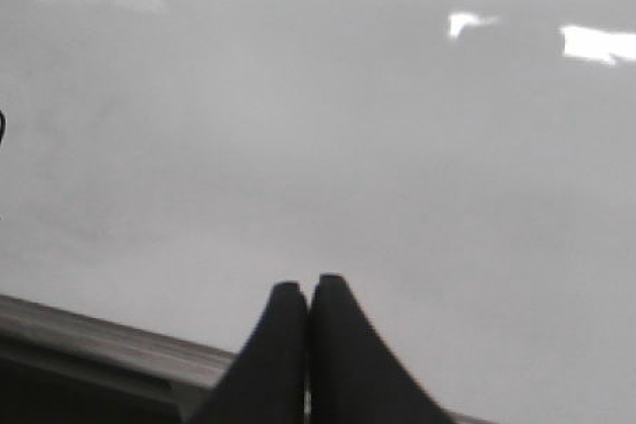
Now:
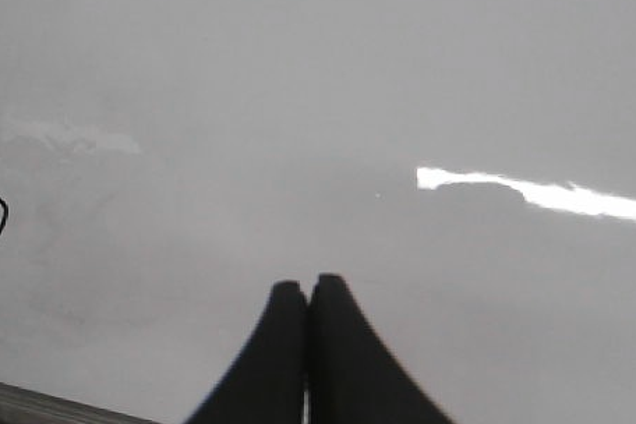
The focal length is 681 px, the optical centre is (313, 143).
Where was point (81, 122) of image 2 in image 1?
[73, 17]
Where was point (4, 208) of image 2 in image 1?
[0, 116]
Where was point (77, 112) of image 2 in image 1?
[67, 5]
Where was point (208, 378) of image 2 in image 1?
[233, 296]
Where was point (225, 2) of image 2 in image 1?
out of view
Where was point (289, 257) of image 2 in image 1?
[316, 168]
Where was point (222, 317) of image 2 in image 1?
[244, 233]
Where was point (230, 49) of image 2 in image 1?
out of view
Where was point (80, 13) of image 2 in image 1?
out of view
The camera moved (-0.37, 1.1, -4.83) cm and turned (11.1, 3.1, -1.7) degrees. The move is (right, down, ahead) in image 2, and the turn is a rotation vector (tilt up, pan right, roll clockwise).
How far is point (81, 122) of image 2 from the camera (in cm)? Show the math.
Same point in image 1: (73, 17)
Lens distortion: small
With the camera's turn undone = (73, 17) rotated by (-11.1, -3.1, 1.7) degrees = (37, 142)
Parallax in x = 37 − 81 = -44 px
Pixels from centre = 37 − 313 = -276 px
Depth = (focal length × move right − pixels from centre × move ahead) ÷ parallax = (681 × (-0.37) − (-276) × (-4.83)) ÷ (-44) = (-251.97 − 1333.08) ÷ (-44) = -1585.05 ÷ (-44) = 36.0 cm
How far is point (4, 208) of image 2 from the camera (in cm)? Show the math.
Same point in image 1: (0, 116)
Lens distortion: small
With the camera's turn undone = (0, 116) rotated by (-11.1, -3.1, 1.7) degrees = (-50, 240)
Parallax in x = -50 − 4 = -54 px
Pixels from centre = -50 − 313 = -363 px
Depth = (focal length × move right − pixels from centre × move ahead) ÷ parallax = (681 × (-0.37) − (-363) × (-4.83)) ÷ (-54) = (-251.97 − 1753.29) ÷ (-54) = -2005.26 ÷ (-54) = 37.1 cm
